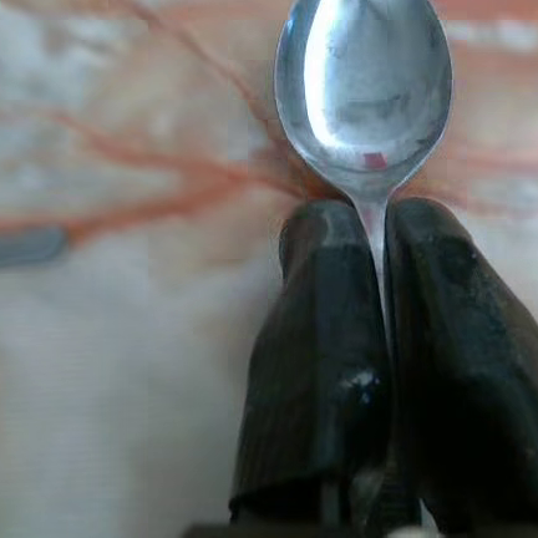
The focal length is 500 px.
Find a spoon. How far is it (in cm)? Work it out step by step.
Pixel: (365, 65)
Edges: (282, 120), (425, 160)
Size in pixels = √((425 - 282)² + (160 - 120)²) = 148 px
True size ≈ 3.8 cm
Distance = focal length · true size / size in pixels = 500 · 3.8 / 148 = 12.8 cm
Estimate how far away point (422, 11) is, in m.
0.129
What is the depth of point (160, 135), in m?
0.141
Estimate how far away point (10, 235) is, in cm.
12.6
